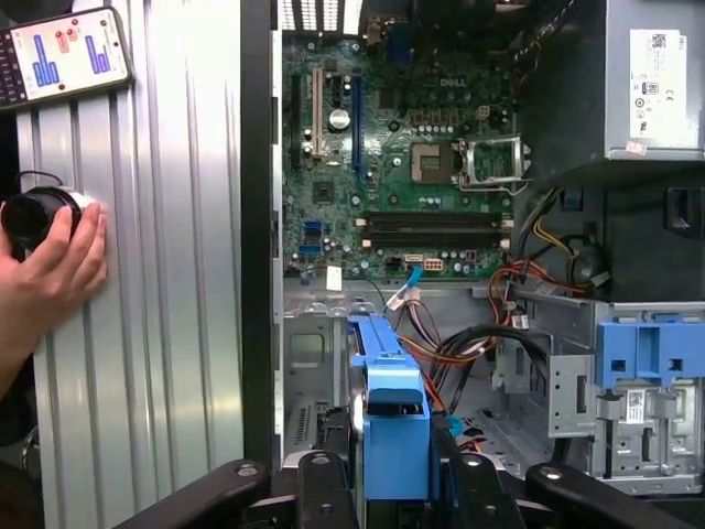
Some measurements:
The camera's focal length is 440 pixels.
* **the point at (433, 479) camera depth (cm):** 12.7
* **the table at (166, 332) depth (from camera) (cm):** 46.3
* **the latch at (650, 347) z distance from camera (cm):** 31.3
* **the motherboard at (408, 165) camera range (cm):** 45.3
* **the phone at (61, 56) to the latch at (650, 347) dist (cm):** 59.5
